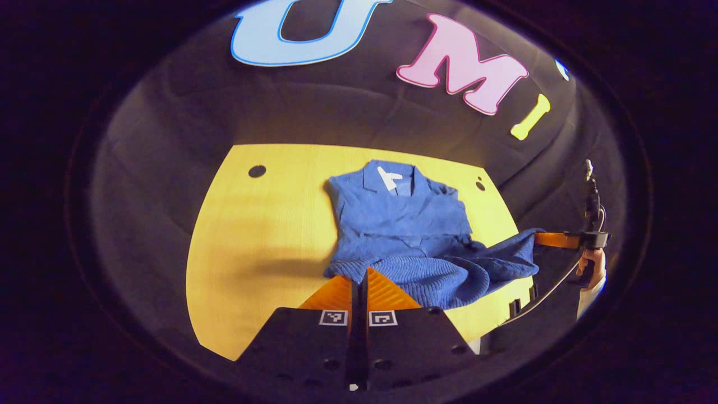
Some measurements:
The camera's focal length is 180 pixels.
**Point to a pale wooden table, then give the depth in centimetres.**
<252, 236>, 36 centimeters

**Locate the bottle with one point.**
Not in this picture

